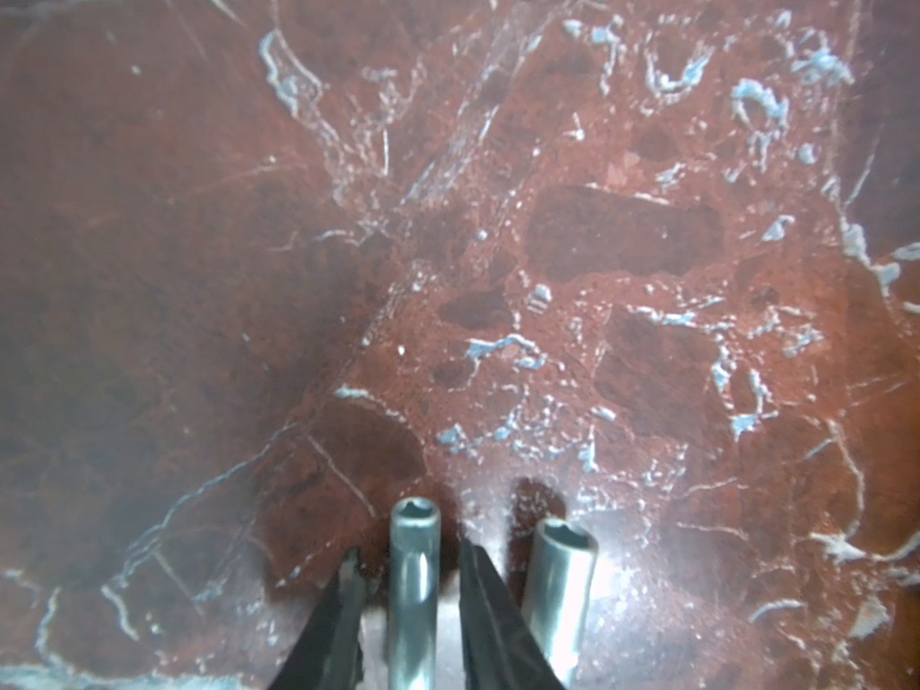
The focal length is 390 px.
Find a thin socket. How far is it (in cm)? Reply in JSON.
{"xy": [416, 516], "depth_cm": 8.9}
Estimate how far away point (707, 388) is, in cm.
10.5
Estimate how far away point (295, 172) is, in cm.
8.9
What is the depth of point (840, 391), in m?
0.11
